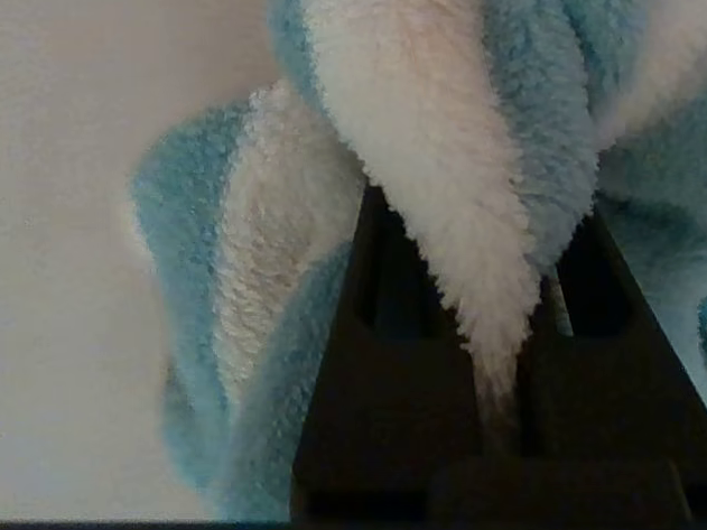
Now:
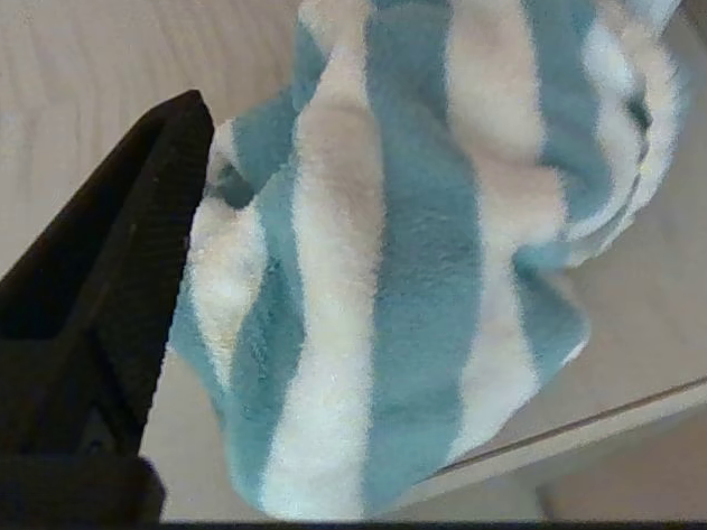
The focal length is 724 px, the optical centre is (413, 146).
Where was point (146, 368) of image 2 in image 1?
on the gripper
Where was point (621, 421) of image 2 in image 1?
out of view
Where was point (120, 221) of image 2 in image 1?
on the gripper
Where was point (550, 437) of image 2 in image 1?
out of view
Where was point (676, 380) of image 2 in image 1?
out of view
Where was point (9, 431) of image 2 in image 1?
on the gripper
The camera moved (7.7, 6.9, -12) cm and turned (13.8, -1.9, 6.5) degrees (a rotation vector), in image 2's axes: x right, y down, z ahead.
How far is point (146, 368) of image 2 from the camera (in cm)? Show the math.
In image 1: it moves with the camera, so can't triangulate
Depth by eye ≈ 9.1 cm
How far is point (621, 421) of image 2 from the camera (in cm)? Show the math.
In image 1: out of view, so can't triangulate
Depth by eye ≈ 26.6 cm
